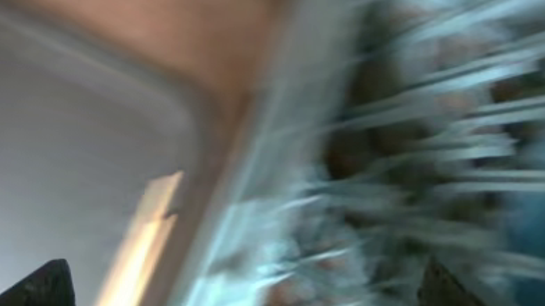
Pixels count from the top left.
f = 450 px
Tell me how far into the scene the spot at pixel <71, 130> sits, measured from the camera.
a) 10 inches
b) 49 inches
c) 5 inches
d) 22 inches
a) 10 inches
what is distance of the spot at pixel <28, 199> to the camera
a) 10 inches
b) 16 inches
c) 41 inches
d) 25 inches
a) 10 inches
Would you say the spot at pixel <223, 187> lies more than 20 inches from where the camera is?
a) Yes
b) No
b) No
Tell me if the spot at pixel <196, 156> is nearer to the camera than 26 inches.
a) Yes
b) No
a) Yes
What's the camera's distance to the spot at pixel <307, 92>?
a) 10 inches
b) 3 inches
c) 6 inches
a) 10 inches
